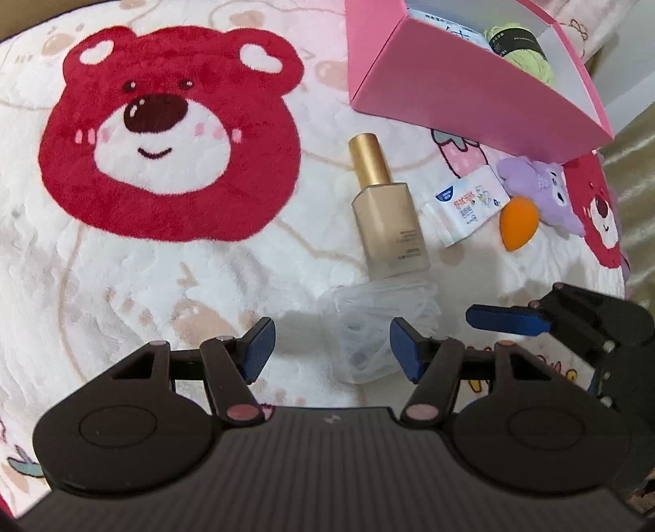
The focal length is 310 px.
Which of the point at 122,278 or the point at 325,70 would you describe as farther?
the point at 325,70

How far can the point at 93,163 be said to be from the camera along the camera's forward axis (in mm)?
163

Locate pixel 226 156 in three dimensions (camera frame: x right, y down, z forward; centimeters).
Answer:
(-7.2, -6.7, 19.5)

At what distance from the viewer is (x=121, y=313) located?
15.2 cm

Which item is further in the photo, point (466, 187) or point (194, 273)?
point (466, 187)

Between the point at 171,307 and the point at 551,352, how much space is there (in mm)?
340

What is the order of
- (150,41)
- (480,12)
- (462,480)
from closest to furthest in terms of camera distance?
1. (462,480)
2. (150,41)
3. (480,12)

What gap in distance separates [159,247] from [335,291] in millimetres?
113

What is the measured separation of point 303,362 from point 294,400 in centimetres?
2.4

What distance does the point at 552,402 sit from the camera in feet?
0.169

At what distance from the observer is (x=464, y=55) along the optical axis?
15.4cm

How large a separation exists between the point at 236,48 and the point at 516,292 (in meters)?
0.331

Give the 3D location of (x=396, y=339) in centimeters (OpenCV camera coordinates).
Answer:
(2.9, 3.8, 12.9)

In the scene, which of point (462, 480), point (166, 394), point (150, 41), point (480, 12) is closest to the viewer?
point (462, 480)

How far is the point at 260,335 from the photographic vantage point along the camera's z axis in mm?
121

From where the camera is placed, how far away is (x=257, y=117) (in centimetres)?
20.8

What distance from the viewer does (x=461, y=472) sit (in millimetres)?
41

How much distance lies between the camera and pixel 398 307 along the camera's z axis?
0.602ft

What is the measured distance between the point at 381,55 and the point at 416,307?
16.6cm

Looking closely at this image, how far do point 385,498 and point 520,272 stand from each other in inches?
10.75

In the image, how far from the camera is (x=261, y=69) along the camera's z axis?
0.216 m

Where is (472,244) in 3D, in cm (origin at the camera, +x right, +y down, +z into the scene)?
(12.1, -0.7, 24.1)
